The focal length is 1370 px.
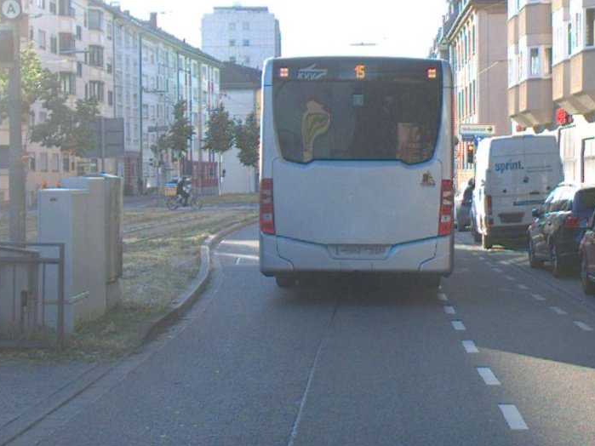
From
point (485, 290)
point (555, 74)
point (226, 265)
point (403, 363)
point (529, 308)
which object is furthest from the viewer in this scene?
point (555, 74)

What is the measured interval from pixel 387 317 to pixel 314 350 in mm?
3246

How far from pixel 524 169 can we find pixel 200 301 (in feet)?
49.7

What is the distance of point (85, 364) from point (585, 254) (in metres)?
9.75

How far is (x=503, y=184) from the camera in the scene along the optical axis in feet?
104

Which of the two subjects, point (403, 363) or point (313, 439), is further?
point (403, 363)

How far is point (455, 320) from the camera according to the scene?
1558 centimetres

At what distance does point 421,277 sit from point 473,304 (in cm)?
246

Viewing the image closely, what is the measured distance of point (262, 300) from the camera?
18091 millimetres

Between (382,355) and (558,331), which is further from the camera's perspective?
(558,331)

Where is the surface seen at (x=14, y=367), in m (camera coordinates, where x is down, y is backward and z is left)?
(1.11, -11.37, 2.28)

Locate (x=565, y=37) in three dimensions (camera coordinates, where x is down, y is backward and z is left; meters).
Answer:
(-5.78, -44.34, -8.76)

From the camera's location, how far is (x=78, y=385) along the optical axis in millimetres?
10478

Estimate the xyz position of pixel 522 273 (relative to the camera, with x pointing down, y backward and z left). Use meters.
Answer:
(0.84, -23.58, -3.89)

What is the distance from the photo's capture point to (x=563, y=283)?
68.5 ft

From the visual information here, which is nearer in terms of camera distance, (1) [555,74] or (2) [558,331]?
(2) [558,331]

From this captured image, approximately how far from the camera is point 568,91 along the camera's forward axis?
1745 inches

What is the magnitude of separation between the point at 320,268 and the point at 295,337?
139 inches

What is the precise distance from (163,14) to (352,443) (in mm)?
29907

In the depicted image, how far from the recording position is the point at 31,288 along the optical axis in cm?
1223

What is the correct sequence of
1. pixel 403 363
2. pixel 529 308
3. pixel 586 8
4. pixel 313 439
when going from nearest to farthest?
pixel 313 439, pixel 403 363, pixel 529 308, pixel 586 8

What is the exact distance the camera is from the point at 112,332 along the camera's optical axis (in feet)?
43.3

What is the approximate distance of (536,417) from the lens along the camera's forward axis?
907 centimetres
